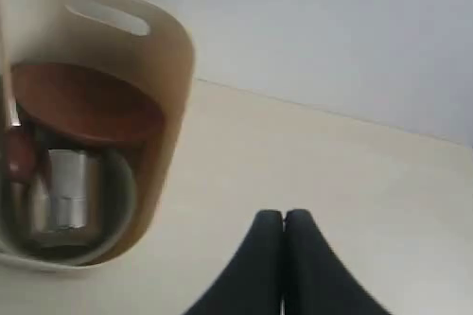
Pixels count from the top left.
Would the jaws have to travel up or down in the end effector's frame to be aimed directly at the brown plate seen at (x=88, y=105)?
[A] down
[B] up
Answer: [A]
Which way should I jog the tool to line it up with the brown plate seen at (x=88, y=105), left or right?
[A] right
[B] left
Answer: [B]
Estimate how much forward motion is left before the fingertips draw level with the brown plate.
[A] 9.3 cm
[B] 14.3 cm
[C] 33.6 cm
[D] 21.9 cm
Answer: [C]
